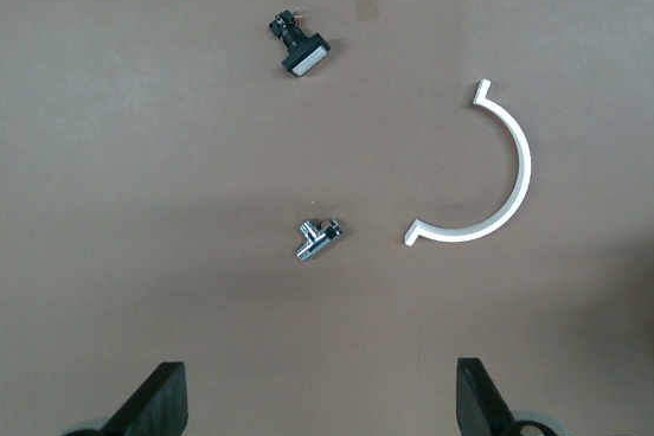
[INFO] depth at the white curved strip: 0.499 m
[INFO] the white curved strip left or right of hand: right
